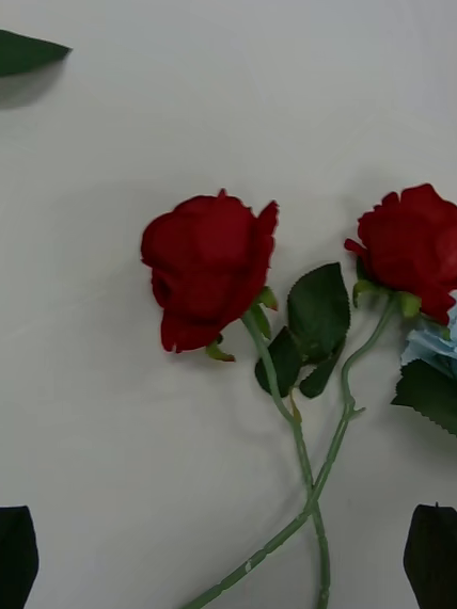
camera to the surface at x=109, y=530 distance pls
23.2 cm.
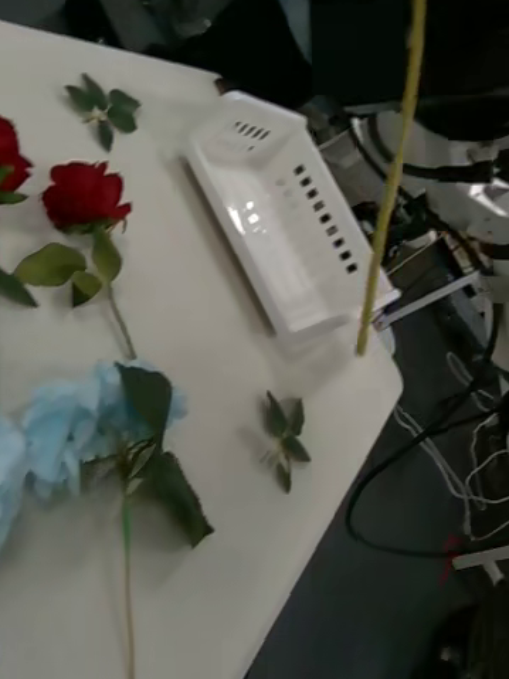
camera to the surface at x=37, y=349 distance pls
47.9 cm.
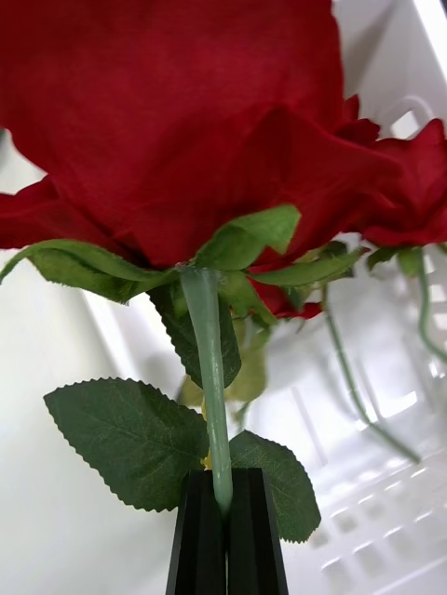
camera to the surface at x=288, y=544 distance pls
28.7 cm.
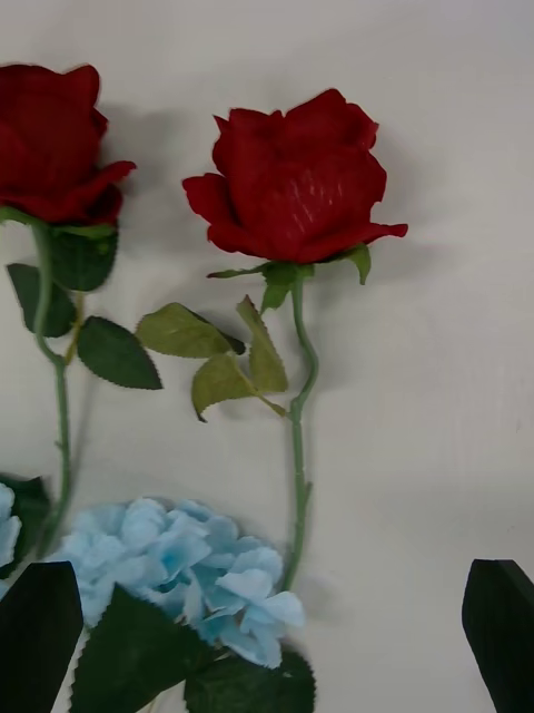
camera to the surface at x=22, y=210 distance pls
18.7 cm.
